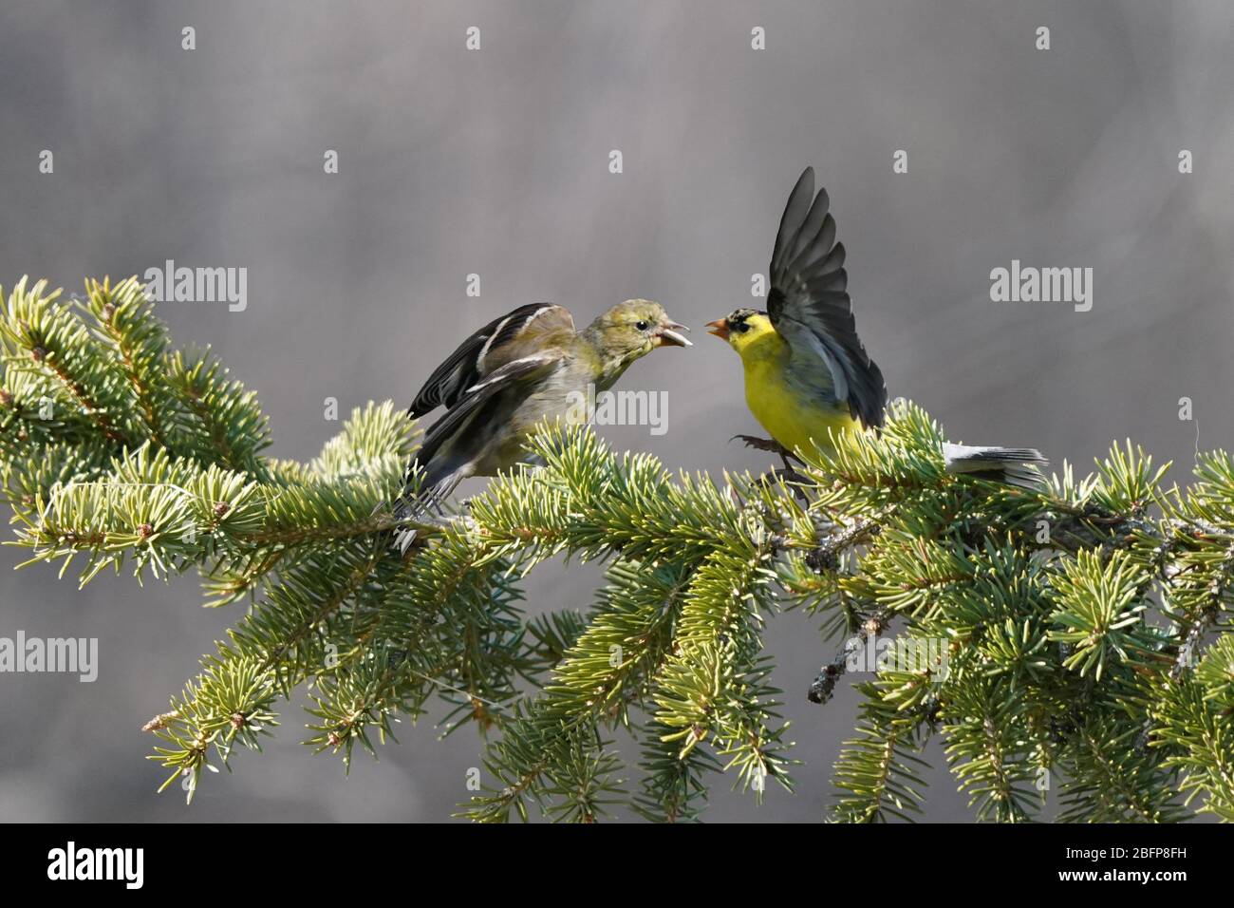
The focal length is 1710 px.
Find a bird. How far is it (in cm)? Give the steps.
Location: (826, 352)
Edge pixels: (769, 271), (1018, 485)
Span in the image = √((1018 − 769)² + (485 − 271)²) = 328 px
Physical span ≈ 11.2 cm
Depth = focal length × physical span / span in the image = 1710 × 11.2 / 328 = 58.4 cm
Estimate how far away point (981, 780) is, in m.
0.404
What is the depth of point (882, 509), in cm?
41.5
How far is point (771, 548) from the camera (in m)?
0.418
